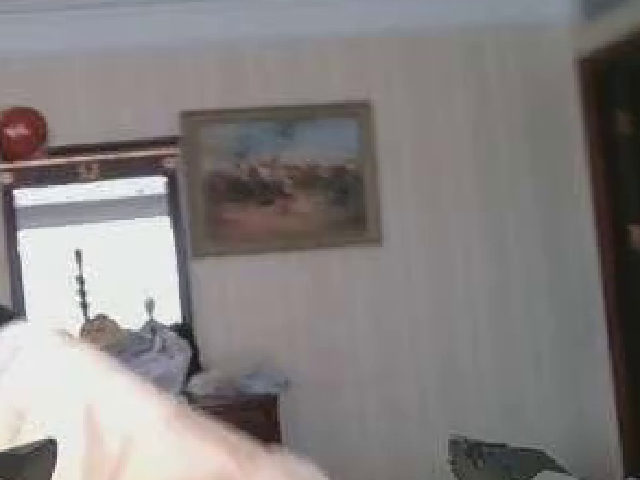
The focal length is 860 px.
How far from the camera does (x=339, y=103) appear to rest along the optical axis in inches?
147.08

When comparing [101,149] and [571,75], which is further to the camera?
[571,75]

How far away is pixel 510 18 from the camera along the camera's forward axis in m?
3.97

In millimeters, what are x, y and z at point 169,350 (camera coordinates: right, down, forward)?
(-554, 405, 3109)

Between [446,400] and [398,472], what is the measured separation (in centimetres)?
37.2

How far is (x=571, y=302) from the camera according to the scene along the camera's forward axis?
3954 millimetres

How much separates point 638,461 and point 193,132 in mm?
2354

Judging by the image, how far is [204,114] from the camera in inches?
141.22

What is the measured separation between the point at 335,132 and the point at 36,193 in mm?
1280

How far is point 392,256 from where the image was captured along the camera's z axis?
3767 millimetres

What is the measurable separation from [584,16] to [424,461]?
6.721 ft

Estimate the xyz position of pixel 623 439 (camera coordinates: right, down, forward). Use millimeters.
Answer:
(1306, 873, 3915)

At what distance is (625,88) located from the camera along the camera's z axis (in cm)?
392.7

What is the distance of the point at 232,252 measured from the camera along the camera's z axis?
11.737ft

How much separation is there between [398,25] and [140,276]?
1565 millimetres

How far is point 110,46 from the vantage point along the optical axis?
3514 mm

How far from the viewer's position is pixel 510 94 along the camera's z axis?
3.95 meters

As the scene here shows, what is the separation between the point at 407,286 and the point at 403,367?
1.136 ft

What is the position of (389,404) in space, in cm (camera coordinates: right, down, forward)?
(28.8, 70.4, 372.6)
